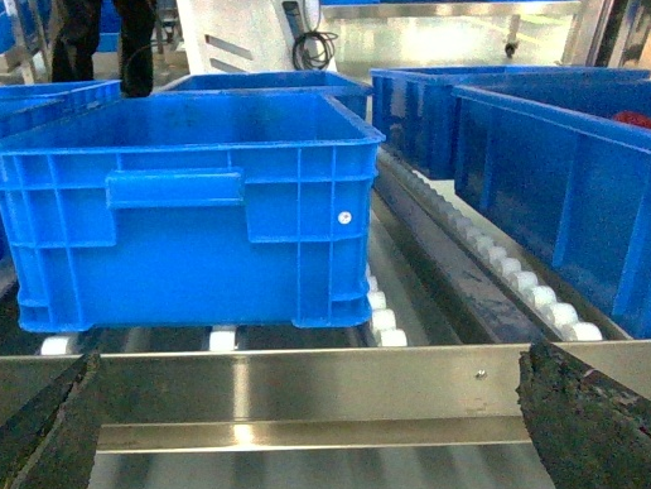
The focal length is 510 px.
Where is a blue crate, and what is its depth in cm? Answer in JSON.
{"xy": [208, 209], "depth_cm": 39.7}
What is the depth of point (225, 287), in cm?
43.0
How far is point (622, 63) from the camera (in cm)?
102.4
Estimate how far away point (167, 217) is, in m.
0.401
